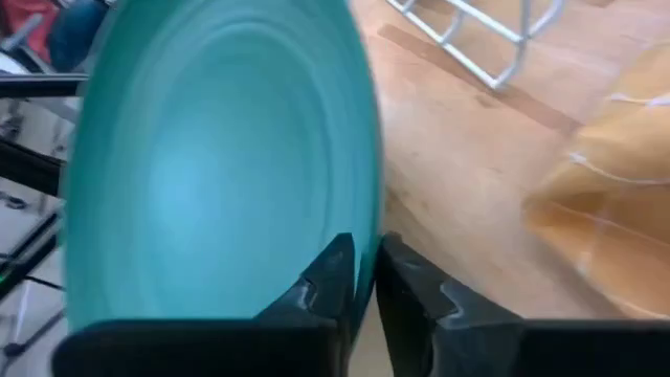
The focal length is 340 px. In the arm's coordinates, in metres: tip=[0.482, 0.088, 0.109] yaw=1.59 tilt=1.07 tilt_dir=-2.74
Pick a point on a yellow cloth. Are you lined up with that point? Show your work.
Yellow cloth: pixel (599, 203)
Going straight down, the gripper lands at: (468, 316)
Error right in the image ≈ 0.074 m
Error up in the image ≈ 0.031 m
Image right, in the arm's axes = (cos(yaw), sin(yaw)) = (cos(1.59), sin(1.59)) = (-0.019, 1.000)
Image up, in the arm's axes = (-sin(yaw), cos(yaw)) = (-1.000, -0.019)
Move = error right × image right + error up × image up = 0.074 × (-0.019, 1.000) + 0.031 × (-1.000, -0.019) = (-0.032, 0.073) m
Target = tip + move = (0.482, 0.088) + (-0.032, 0.073) = (0.450, 0.161) m
Length of the move = √((-0.032)² + 0.073²) = 0.080 m
Lined up (within 0.02 m)? 0.080 ≥ 0.02, so no
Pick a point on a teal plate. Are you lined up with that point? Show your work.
Teal plate: pixel (224, 171)
Going straight down, the gripper lands at: (468, 316)
Error right in the image ≈ -0.083 m
Error up in the image ≈ 0.063 m
Image right, in the arm's axes = (cos(yaw), sin(yaw)) = (cos(1.59), sin(1.59)) = (-0.019, 1.000)
Image up, in the arm's axes = (-sin(yaw), cos(yaw)) = (-1.000, -0.019)
Move = error right × image right + error up × image up = -0.083 × (-0.019, 1.000) + 0.063 × (-1.000, -0.019) = (-0.061, -0.084) m
Target = tip + move = (0.482, 0.088) + (-0.061, -0.084) = (0.421, 0.004) m
Length of the move = √((-0.061)² + (-0.084)²) = 0.104 m
Lined up (within 0.02 m)? 0.104 ≥ 0.02, so no
